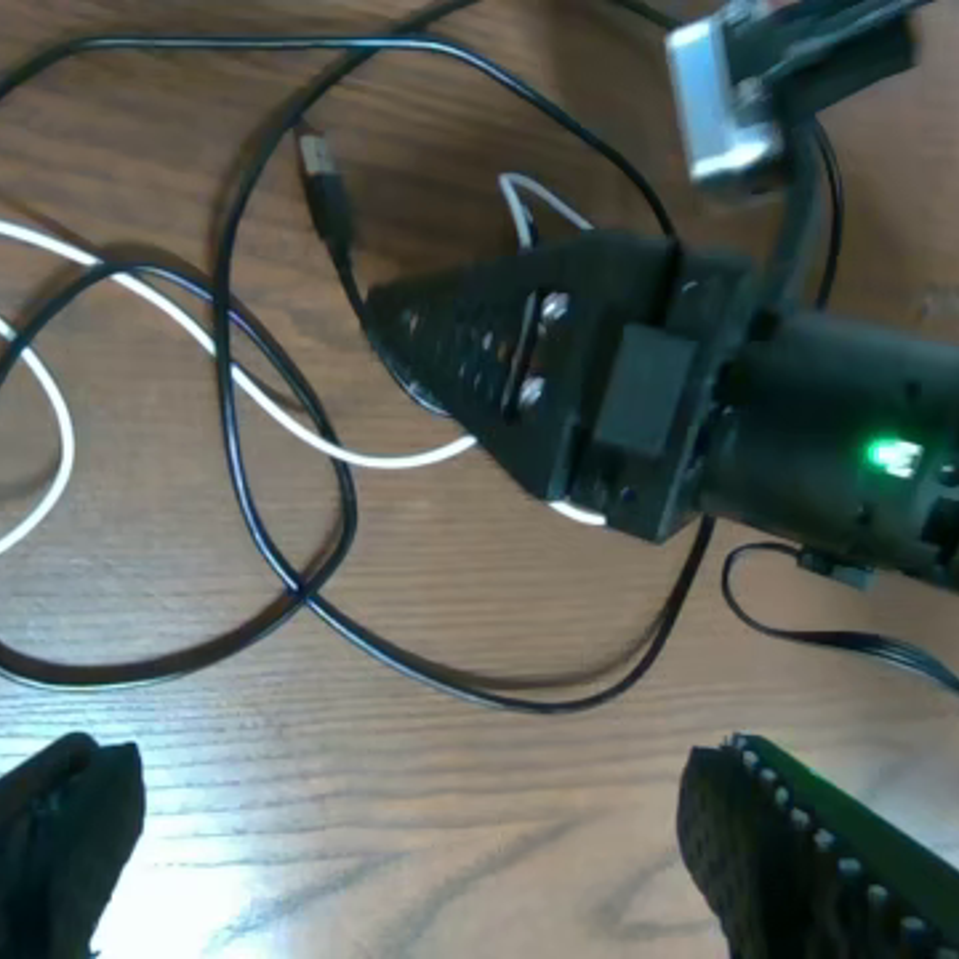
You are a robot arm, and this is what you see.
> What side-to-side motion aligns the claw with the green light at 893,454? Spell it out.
right ten centimetres
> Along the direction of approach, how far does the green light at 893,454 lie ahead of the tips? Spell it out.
ten centimetres
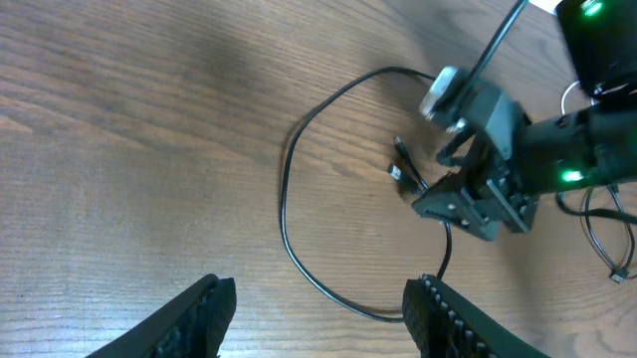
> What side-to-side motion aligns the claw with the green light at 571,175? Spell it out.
right eighteen centimetres
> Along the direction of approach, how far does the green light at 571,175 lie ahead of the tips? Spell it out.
thirteen centimetres
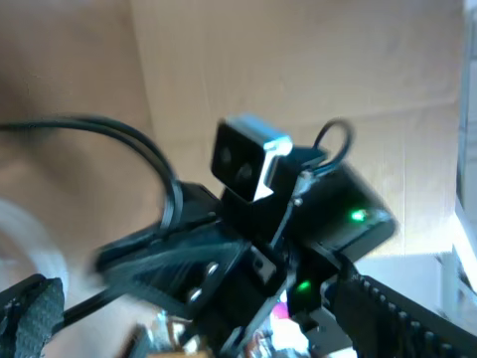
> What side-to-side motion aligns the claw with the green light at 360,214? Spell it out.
right eleven centimetres
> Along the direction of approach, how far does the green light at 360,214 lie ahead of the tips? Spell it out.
thirteen centimetres
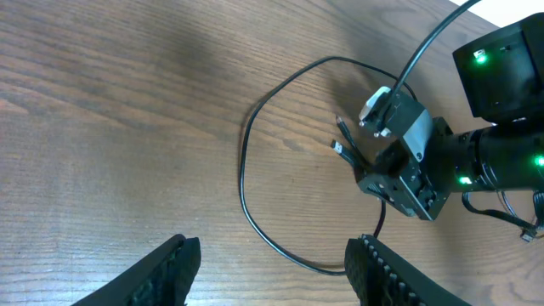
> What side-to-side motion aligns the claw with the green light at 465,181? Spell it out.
right seventeen centimetres
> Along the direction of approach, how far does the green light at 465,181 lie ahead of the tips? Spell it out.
fourteen centimetres
